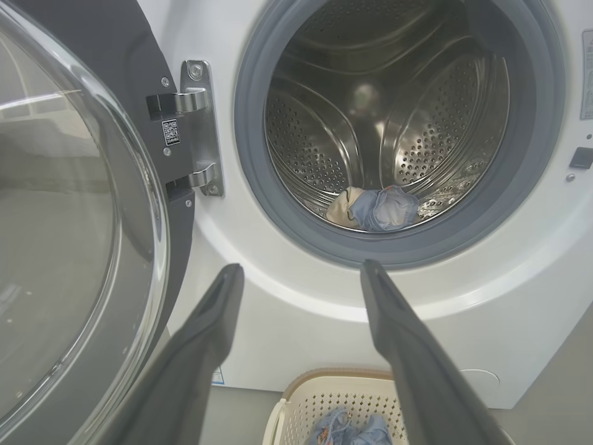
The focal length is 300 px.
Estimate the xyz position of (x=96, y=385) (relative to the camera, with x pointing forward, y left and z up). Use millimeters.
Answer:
(191, 129, -105)

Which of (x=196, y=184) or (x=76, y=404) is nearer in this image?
(x=76, y=404)

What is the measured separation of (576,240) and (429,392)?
1.302 feet

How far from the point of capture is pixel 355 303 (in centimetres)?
42.3

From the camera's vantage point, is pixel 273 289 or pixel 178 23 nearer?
pixel 178 23

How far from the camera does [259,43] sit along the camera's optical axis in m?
0.290

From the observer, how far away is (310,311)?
1.372 ft

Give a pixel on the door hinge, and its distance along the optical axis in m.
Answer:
(196, 130), 0.328 m

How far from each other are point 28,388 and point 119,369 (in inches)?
3.30

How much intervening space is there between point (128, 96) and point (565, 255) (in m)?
0.472

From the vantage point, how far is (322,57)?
60.1cm

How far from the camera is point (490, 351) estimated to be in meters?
0.421

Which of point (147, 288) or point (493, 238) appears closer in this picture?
point (147, 288)

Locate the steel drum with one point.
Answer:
(384, 111)

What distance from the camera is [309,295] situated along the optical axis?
1.392 feet

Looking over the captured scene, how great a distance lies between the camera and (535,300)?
0.369 metres

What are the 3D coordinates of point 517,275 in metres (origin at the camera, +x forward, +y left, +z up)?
(0.362, -0.279, -0.067)

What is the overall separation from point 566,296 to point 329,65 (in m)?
0.548

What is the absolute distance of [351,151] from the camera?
0.662 metres
